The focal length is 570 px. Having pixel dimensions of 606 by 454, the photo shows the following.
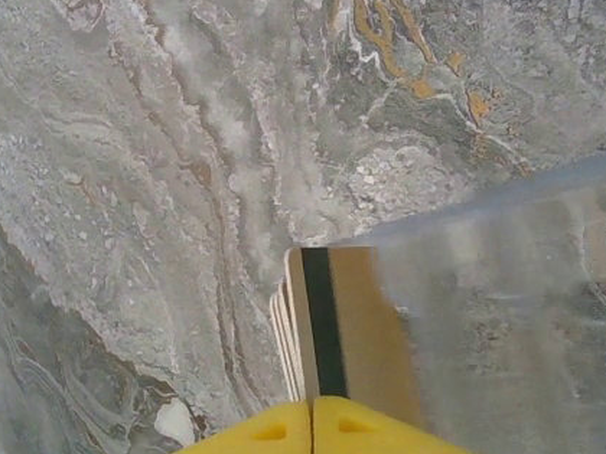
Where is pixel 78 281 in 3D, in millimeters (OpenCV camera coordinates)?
(-90, 22, 228)

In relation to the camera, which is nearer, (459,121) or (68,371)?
(459,121)

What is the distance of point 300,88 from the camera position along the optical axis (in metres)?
0.16

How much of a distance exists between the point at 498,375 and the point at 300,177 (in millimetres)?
76

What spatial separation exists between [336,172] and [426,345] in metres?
0.05

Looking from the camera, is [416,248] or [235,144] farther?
[235,144]

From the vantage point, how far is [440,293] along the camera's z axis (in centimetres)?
14.5

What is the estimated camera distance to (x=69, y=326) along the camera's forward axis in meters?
0.23

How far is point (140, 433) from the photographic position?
0.21m

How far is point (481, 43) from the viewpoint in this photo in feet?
0.44

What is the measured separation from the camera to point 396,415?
5.34 inches

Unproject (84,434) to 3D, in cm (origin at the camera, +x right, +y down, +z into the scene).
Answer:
(-9.0, 8.6, 23.3)

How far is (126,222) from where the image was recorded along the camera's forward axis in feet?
0.69

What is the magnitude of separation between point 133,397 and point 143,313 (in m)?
0.03

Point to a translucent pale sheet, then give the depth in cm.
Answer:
(593, 343), 12.6 cm

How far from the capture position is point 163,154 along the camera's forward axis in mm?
196

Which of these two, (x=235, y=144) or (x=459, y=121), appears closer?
(x=459, y=121)

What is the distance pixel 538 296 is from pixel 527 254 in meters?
0.01
